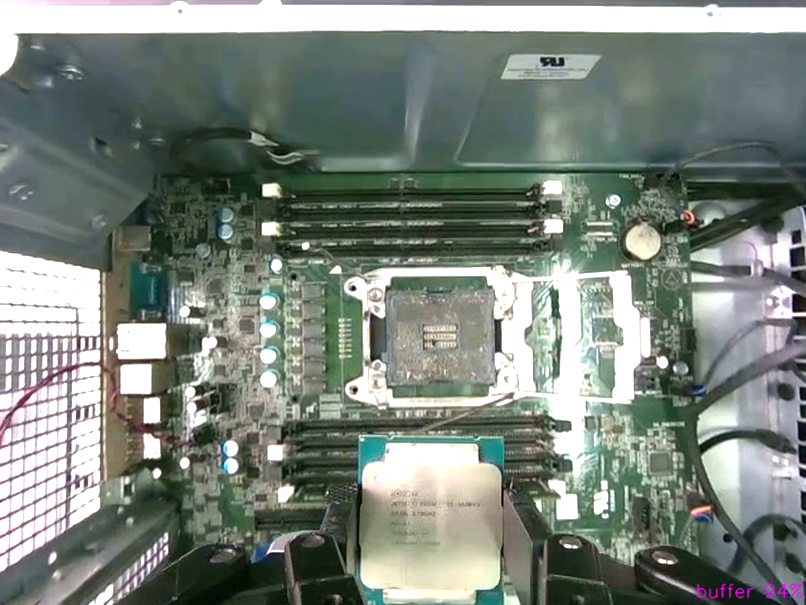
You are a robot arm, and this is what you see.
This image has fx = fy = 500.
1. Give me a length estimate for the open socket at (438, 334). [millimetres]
140
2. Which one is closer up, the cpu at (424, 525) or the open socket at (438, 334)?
cpu
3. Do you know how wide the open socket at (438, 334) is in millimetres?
71
